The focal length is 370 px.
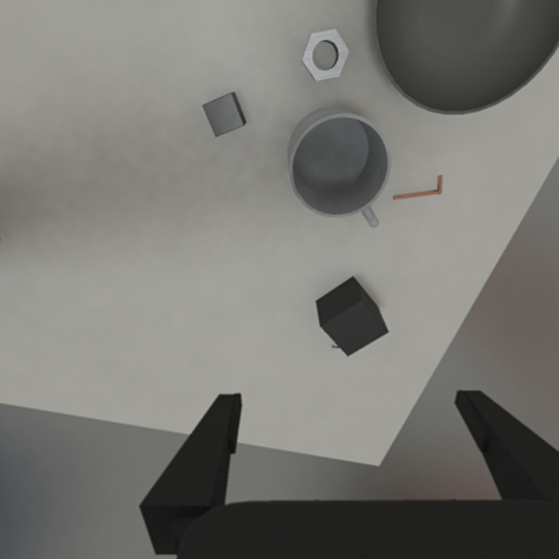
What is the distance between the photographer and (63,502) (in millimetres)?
1892

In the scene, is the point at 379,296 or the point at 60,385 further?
the point at 60,385

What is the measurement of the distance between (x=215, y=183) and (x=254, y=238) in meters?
0.080

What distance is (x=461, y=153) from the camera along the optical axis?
1.343 ft

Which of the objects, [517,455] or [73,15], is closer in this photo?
[517,455]

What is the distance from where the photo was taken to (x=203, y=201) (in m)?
0.435

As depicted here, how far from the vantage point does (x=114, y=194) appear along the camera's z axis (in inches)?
17.00

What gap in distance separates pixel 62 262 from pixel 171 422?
0.308 meters

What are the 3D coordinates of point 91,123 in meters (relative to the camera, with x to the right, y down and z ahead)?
(-0.201, -0.167, 0.396)

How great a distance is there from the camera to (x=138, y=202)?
43.6 centimetres

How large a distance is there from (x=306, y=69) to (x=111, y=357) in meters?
0.461

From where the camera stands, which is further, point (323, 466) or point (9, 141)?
point (323, 466)

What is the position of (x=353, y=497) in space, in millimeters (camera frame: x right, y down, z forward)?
(374, 1097, 1868)

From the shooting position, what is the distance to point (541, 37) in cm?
33.5

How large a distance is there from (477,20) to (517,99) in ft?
0.295

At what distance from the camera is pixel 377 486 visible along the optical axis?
1825 mm

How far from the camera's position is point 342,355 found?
1.785 feet
